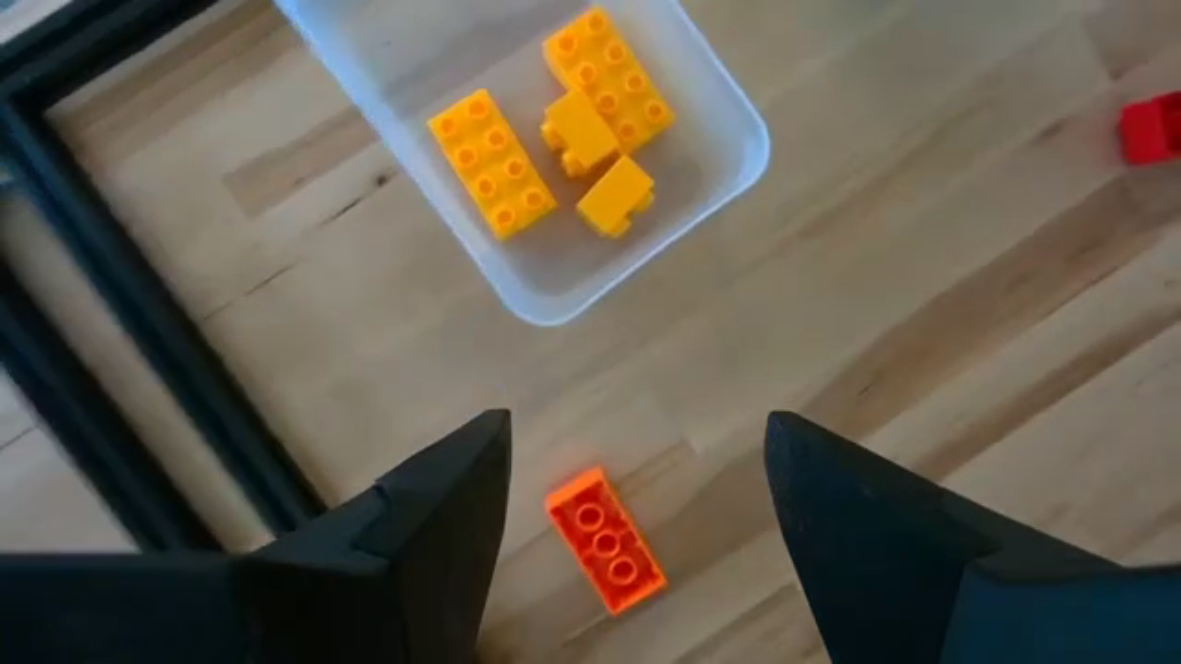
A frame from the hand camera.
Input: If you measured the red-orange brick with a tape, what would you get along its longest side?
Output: Around 7.0 cm, longest side.
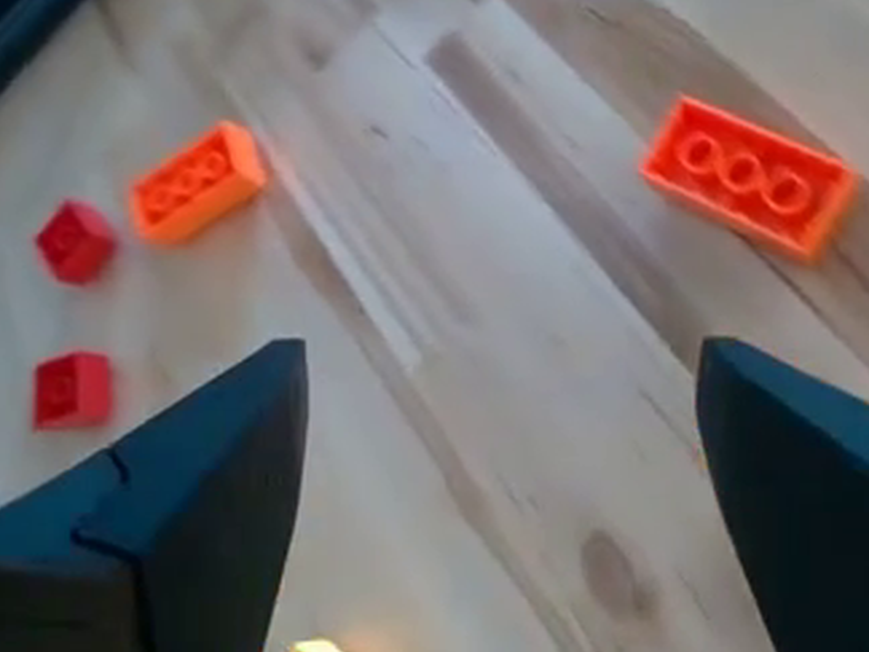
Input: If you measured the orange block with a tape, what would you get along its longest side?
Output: Around 6.7 cm, longest side.
